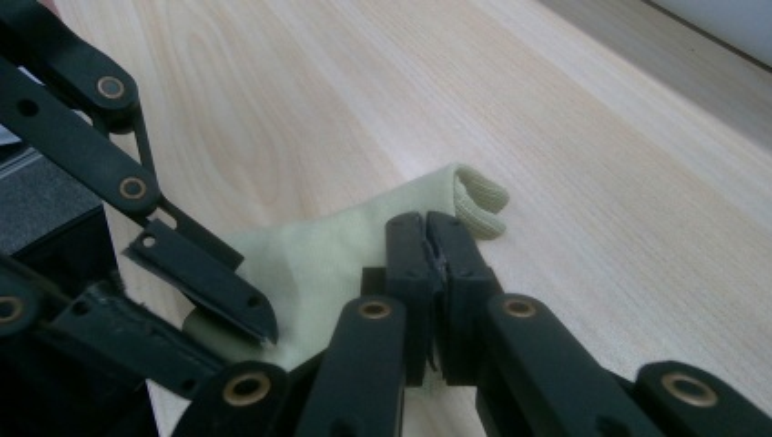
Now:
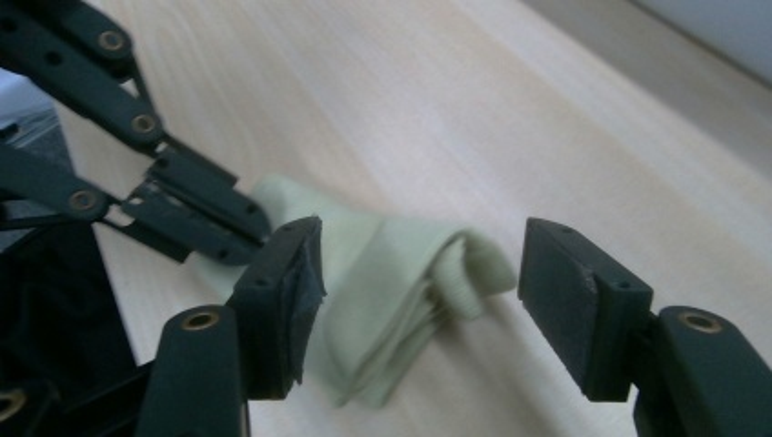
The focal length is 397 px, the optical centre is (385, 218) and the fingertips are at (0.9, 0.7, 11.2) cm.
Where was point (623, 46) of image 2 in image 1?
[675, 64]
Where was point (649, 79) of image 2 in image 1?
[705, 96]
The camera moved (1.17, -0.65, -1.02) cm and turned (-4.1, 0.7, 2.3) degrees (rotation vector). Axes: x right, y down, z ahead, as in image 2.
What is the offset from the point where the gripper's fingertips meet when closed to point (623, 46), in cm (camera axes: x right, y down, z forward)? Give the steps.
In image 1: (675, 64)
Lens distortion: small
Corrected for the turn = (675, 64) rotated by (4.1, -0.7, -2.3) degrees = (670, 20)
Disparity in x = 670 - 623 = 47 px
Pixels from centre = 670 - 385 = 285 px
Depth = (focal length * move right - pixels from centre * move ahead) / disparity = (397 * 1.17 - 285 * (-1.02)) / 47 = (464.49 - (-290.7)) / 47 = 755.19 / 47 = 16.1 cm
Right of the camera: about 9.8 cm
Down from the camera: about -7.1 cm
From the fingertips = (right, down, depth) - fingertips = (9.8, -7.1, 16.1) - (0.9, 0.7, 11.2) = (8.9, -7.8, 4.9) cm
Between the fingers? no
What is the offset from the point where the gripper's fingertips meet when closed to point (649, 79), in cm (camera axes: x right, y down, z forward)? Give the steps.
In image 1: (705, 96)
Lens distortion: small
Corrected for the turn = (705, 96) rotated by (4.1, -0.7, -2.3) degrees = (699, 53)
Disparity in x = 699 - 649 = 50 px
Pixels from centre = 699 - 385 = 314 px
Depth = (focal length * move right - pixels from centre * move ahead) / disparity = (397 * 1.17 - 314 * (-1.02)) / 50 = (464.49 - (-320.28)) / 50 = 784.77 / 50 = 15.7 cm
Right of the camera = (x - centre x) * depth / focal length = (649 - 385) * 15.7 / 397 = 10.4 cm
Down from the camera = (y - centre y) * depth / focal length = (79 - 218) * 15.7 / 397 = -5.5 cm
From the fingertips = (right, down, depth) - fingertips = (10.4, -5.5, 15.7) - (0.9, 0.7, 11.2) = (9.5, -6.2, 4.5) cm
Between the fingers? no
